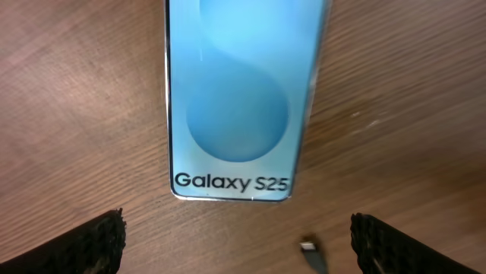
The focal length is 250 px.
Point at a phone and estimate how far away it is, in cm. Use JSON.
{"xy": [241, 43], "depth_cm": 10.9}
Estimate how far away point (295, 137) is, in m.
0.13
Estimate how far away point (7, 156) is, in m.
0.13
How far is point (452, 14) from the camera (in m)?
0.12
